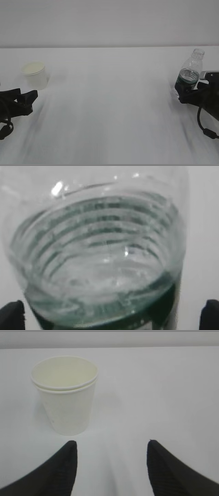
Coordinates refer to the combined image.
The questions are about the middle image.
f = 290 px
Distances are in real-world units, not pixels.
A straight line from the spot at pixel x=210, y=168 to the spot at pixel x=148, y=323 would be 24 centimeters long.
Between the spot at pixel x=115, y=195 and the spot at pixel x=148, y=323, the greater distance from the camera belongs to the spot at pixel x=115, y=195.
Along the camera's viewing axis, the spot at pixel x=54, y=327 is 9 centimeters out.
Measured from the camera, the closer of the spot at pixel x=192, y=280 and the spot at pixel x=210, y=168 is the spot at pixel x=192, y=280.
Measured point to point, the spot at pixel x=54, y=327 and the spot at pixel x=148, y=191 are 21 centimeters apart.
